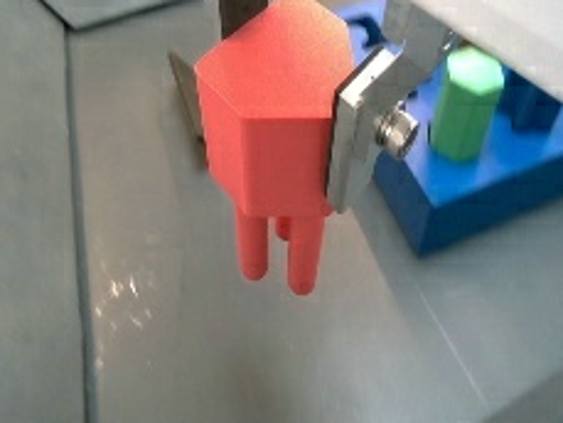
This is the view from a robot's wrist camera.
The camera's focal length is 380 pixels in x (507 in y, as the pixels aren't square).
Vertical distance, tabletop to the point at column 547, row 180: 2.8 cm
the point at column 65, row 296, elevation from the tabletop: 1.8 cm
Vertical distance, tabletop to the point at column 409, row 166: 5.0 cm
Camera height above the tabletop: 26.2 cm
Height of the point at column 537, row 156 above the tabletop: 5.0 cm
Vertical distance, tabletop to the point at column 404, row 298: 0.0 cm
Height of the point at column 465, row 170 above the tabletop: 5.0 cm
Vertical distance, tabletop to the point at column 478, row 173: 4.9 cm
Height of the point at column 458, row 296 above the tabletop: 0.0 cm
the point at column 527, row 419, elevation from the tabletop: 2.2 cm
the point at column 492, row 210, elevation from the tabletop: 2.0 cm
